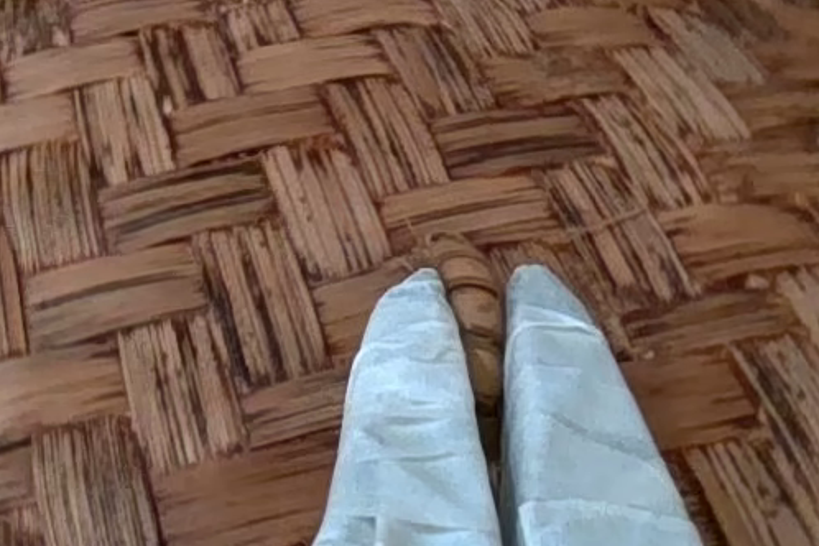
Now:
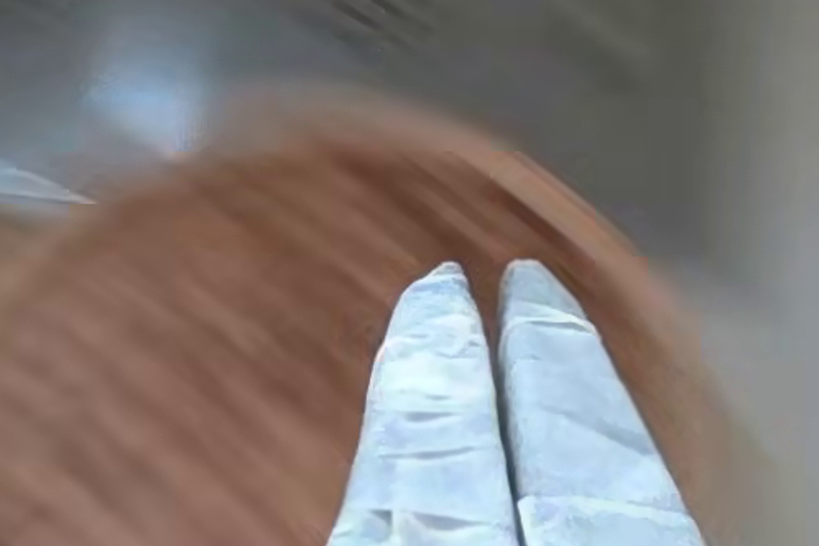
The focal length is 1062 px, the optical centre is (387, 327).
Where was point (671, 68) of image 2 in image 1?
out of view
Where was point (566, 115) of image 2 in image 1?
out of view
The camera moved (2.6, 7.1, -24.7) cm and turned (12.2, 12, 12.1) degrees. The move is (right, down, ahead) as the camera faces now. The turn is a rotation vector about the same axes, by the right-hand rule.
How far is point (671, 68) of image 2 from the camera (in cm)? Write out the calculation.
Same point in image 1: out of view, so can't triangulate
Depth by eye ≈ 62.1 cm
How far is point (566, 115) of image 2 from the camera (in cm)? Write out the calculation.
Same point in image 1: out of view, so can't triangulate
Depth by eye ≈ 59.9 cm
